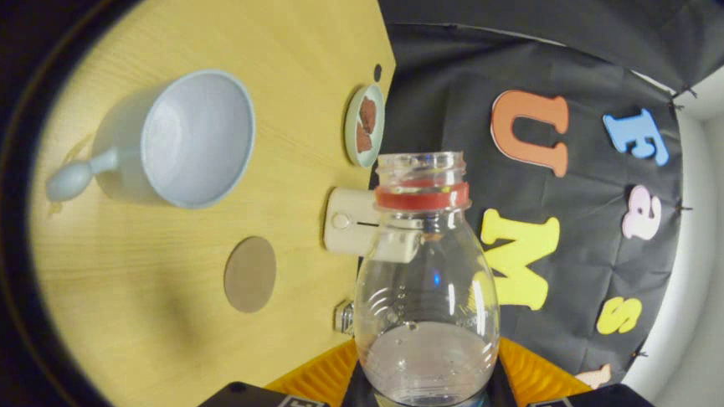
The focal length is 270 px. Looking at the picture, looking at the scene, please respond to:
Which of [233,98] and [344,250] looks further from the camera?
[344,250]

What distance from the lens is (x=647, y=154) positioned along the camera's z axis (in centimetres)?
68.2

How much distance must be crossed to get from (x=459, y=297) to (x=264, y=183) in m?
0.34

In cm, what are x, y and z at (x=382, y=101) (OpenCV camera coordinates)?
(4.0, -30.1, 66.6)

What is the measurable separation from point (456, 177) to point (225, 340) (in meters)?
0.36

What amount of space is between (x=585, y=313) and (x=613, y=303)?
6.58 inches

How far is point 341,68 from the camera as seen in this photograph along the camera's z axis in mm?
514

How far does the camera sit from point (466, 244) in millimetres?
89

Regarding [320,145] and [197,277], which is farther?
[320,145]

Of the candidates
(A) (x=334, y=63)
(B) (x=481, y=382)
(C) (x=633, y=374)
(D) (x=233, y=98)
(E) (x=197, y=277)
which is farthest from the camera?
(C) (x=633, y=374)

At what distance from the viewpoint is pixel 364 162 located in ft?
2.06

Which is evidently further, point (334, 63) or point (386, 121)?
point (386, 121)

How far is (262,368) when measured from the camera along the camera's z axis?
33.9 cm

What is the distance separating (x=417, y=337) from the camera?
82mm

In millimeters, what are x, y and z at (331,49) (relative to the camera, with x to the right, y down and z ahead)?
(-82, -344, 460)

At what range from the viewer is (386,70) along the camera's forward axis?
0.74 metres

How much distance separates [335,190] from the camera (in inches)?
19.82

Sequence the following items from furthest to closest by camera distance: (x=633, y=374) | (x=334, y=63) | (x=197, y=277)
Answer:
(x=633, y=374) > (x=334, y=63) > (x=197, y=277)

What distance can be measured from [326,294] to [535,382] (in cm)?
52.7

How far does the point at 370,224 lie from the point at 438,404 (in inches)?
14.98

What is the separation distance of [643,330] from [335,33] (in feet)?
5.67

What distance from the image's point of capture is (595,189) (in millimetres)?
718

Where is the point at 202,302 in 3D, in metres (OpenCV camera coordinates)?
(-0.196, 0.120, 0.263)
